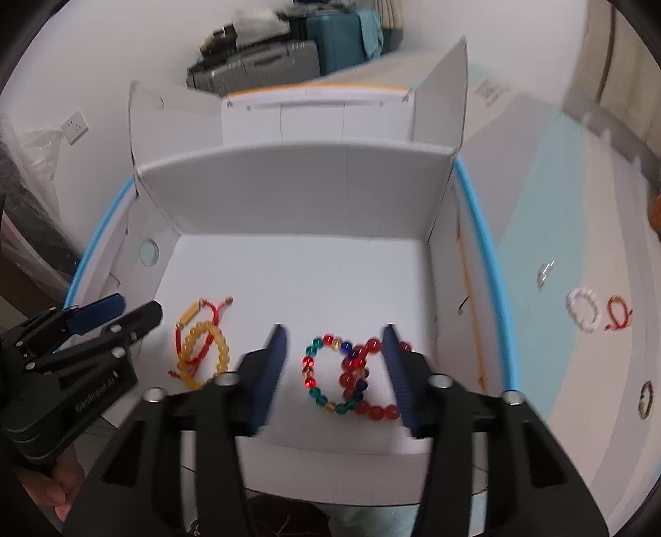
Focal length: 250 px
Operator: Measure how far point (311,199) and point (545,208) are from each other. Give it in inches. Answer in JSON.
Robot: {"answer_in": 15.3}
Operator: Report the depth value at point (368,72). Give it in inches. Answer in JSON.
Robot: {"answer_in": 26.0}
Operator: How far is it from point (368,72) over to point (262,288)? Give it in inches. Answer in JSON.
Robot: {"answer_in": 31.9}
